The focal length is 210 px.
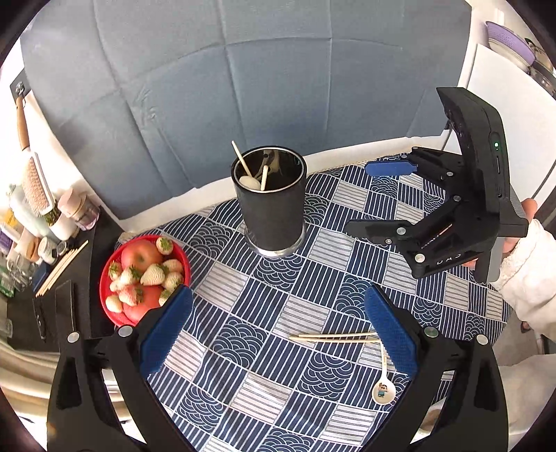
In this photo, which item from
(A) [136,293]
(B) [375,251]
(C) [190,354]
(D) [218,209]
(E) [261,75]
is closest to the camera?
(A) [136,293]

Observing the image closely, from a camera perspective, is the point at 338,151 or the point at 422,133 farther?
the point at 422,133

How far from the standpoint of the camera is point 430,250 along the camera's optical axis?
0.118 meters

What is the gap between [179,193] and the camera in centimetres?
47.5

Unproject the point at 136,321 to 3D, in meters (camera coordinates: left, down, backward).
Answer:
(0.209, 0.142, -0.245)

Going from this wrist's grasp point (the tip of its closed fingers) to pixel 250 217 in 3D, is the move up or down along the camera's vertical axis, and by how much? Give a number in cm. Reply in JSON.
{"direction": "up", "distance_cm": 4.7}

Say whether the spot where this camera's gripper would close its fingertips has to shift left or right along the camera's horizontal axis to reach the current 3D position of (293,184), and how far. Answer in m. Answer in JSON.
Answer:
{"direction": "right", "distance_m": 0.021}

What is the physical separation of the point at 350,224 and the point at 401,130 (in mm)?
596

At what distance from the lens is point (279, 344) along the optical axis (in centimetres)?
29.7

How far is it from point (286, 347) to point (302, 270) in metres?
0.136

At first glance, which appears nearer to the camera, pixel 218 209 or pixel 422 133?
pixel 218 209

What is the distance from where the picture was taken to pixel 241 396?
248 mm

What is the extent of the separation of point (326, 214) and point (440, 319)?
12.69 inches

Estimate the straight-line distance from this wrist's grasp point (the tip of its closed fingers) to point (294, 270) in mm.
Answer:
244

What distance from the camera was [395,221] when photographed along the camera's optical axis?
0.145 m

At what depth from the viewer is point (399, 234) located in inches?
5.36

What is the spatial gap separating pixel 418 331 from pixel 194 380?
34.0 cm

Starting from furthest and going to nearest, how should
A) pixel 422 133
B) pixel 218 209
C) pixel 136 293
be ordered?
pixel 422 133 > pixel 218 209 > pixel 136 293

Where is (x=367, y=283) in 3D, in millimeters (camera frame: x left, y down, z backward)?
(-160, 101, -345)

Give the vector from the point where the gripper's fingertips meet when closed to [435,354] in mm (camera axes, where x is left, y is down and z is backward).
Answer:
(-59, 13, 78)

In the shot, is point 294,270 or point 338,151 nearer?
point 294,270

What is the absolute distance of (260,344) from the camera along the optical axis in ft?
0.980

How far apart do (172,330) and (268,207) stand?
0.213 metres

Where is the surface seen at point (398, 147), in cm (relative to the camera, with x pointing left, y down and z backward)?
(-39.6, -25.5, -58.5)

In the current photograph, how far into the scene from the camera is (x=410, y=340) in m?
0.064

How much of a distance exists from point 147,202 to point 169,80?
0.298 m

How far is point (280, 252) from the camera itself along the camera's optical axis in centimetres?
38.1
